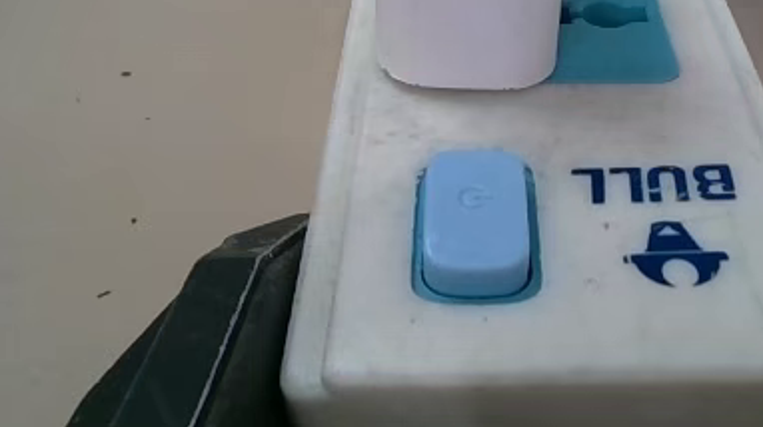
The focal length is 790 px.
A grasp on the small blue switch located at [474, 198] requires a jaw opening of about 0.4 in.
